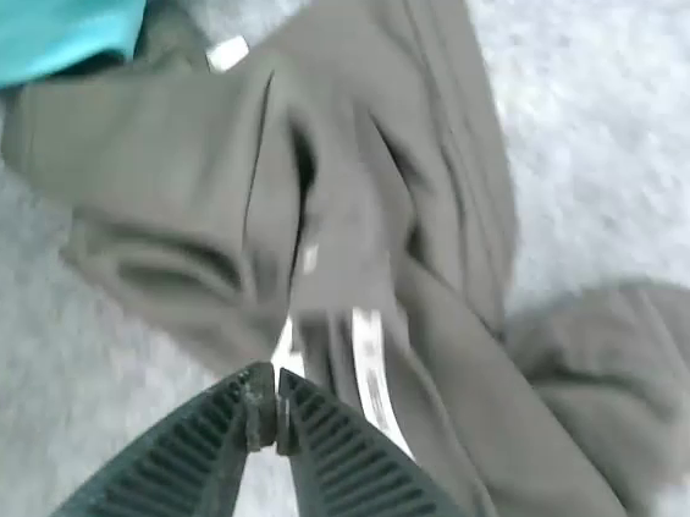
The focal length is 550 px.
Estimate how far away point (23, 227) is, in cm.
18.8
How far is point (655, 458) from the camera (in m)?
0.216
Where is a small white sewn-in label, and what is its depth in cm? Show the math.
Position in the image: (227, 54)
Edges: (208, 64), (247, 45)
Size in the image = √((247 − 208)² + (64 − 45)²) = 43 px
Real size ≈ 1.4 cm
Distance from the camera = focal length × real size / size in the image = 550 × 1.4 / 43 = 17.9 cm
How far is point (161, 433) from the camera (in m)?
0.101
